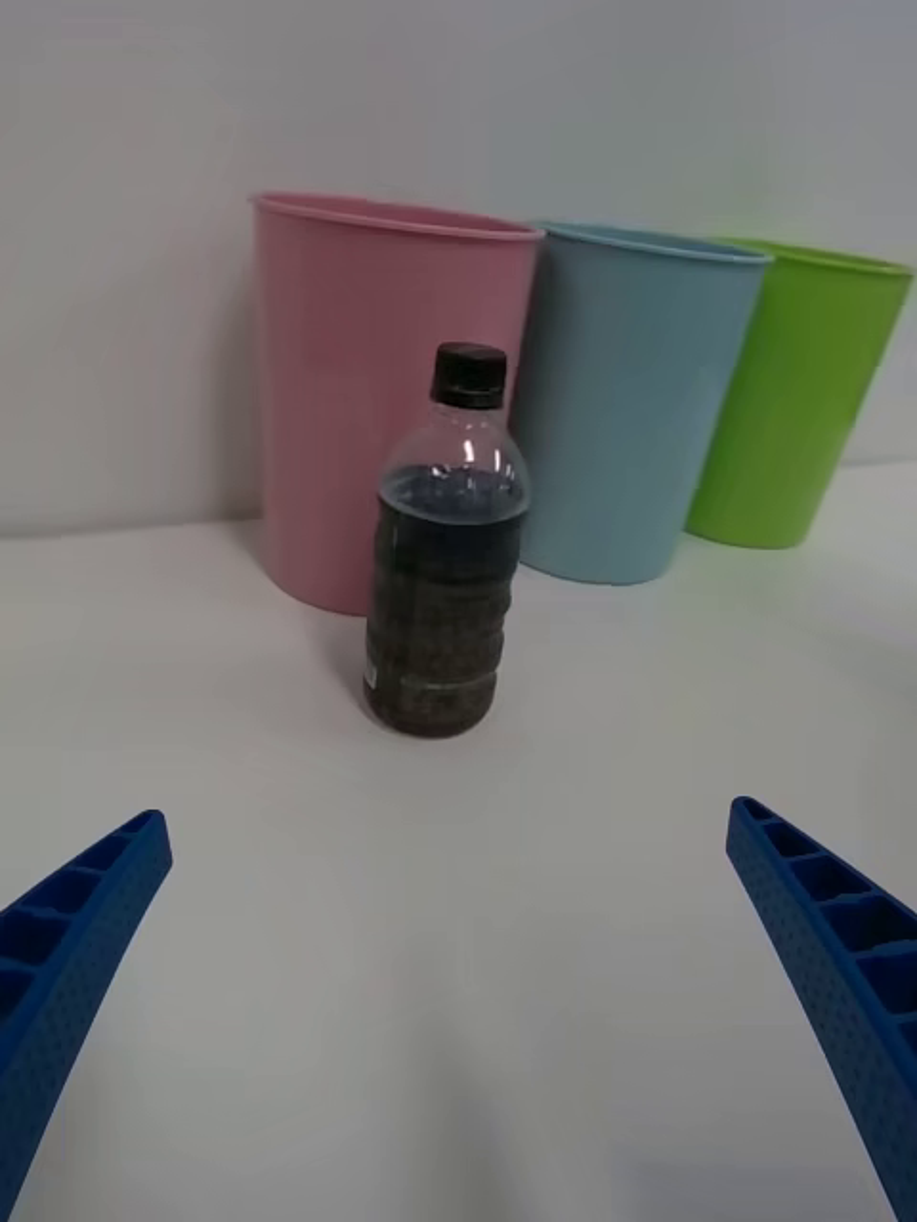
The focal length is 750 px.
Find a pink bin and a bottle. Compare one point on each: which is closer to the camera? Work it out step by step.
Pink bin: at (352, 325), depth ≈ 37.7 cm
Bottle: at (449, 516), depth ≈ 31.5 cm
Compare the depths: 31.5 < 37.7
Closer: bottle
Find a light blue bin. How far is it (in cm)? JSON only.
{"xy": [625, 371], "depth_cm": 46.4}
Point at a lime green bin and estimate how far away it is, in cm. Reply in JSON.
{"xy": [816, 340], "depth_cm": 54.0}
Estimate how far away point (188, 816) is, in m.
0.308
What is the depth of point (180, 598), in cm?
46.2
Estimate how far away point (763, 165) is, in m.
0.606
